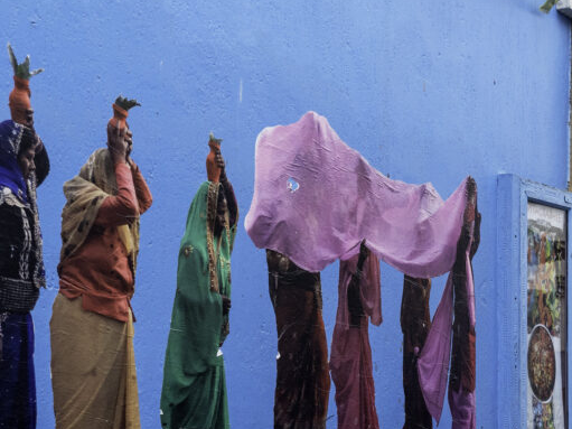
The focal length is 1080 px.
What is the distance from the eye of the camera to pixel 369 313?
546 cm

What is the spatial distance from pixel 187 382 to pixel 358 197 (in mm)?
1531

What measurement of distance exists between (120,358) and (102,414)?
224mm

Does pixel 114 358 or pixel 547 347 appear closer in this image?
pixel 114 358

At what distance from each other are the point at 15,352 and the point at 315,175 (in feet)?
6.29

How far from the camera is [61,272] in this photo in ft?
12.6

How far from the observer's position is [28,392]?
12.1ft

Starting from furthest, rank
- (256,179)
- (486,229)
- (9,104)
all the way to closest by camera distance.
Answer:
(486,229), (256,179), (9,104)

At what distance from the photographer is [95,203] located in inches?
157

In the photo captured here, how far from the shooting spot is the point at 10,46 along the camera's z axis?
3.72 metres

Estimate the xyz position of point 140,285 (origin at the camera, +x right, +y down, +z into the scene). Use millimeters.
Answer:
(-565, 274, 4183)

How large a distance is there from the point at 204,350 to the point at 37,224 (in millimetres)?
1006

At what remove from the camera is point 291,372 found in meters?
4.93

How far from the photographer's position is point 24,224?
3.72m

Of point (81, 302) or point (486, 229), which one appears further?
point (486, 229)

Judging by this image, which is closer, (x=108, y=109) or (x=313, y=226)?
(x=108, y=109)

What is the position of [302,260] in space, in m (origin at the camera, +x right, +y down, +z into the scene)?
(0.08, 0.21, 5.03)

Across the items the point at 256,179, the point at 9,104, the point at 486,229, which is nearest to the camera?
the point at 9,104

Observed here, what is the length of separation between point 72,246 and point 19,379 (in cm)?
52

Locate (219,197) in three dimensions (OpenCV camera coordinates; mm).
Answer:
(-280, -70, 4590)

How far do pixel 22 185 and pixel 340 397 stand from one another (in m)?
2.15

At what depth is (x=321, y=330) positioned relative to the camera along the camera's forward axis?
16.8 ft

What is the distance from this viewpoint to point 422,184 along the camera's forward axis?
5914 millimetres
